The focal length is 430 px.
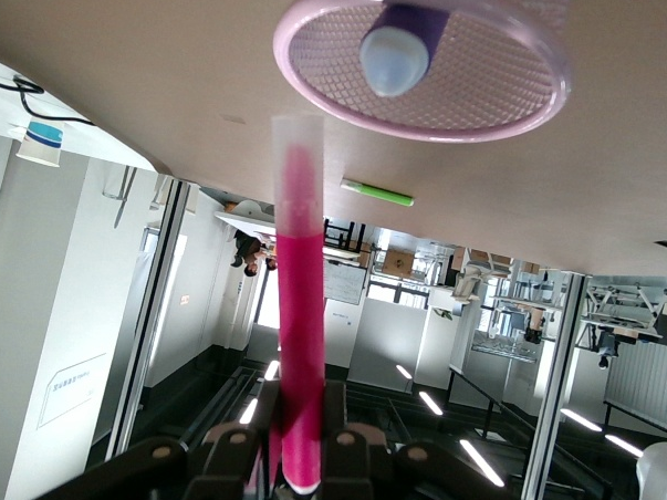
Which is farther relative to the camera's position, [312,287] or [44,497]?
[312,287]

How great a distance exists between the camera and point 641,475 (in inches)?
23.18

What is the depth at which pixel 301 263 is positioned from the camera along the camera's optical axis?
12.6 cm

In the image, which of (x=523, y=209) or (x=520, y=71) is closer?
(x=520, y=71)

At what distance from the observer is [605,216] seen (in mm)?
556

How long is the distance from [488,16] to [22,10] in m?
0.413

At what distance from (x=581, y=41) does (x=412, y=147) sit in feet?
0.770

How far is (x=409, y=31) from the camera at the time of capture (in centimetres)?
10.8

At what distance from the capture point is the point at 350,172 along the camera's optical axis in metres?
0.638

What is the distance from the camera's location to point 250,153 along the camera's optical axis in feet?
2.168

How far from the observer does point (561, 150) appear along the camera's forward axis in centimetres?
37.7

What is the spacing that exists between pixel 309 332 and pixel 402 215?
0.764 m

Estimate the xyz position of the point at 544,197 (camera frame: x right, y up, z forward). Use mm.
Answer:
(263, 66, 532)

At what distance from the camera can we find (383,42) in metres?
0.110

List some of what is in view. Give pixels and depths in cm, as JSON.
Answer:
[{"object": "purple pen", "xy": [403, 42], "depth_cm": 10.9}]

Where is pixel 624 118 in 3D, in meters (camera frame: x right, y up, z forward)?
(0.204, 0.092, 0.298)

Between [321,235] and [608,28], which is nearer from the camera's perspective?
[321,235]

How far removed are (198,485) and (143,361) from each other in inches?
51.32
